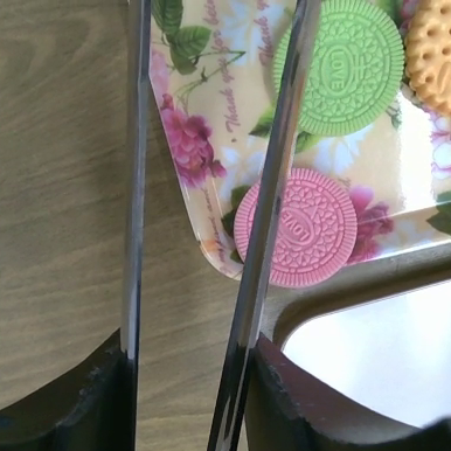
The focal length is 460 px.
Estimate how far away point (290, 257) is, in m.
0.168
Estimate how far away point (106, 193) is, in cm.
18.9
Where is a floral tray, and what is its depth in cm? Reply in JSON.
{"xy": [420, 178], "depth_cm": 17.3}
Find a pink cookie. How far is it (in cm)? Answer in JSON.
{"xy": [317, 236], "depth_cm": 16.7}
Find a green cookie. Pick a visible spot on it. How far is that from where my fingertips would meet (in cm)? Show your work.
Where the fingertips would meet: pixel (186, 338), depth ≈ 14.9 cm
Green cookie: pixel (355, 75), depth ≈ 15.7 cm
Ahead = object depth − fingertip depth = 15.7 − 14.9 = 0.8 cm
Right of the fingertips ≈ 5.8 cm
Down from the fingertips ≈ -9.0 cm
Total distance = √(ahead² + right² + down²) = √(0.8² + 5.8² + (-9.0)²) = 10.7 cm
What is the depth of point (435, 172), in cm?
17.2
